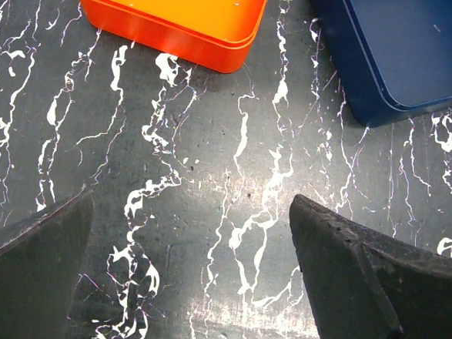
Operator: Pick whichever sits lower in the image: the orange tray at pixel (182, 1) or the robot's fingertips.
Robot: The robot's fingertips
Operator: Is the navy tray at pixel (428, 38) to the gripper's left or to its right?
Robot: Right
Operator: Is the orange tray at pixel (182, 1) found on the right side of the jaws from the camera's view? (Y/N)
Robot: N
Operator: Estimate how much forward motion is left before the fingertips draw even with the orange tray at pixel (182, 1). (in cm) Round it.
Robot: 29 cm
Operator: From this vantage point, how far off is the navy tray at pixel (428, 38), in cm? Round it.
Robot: 38 cm
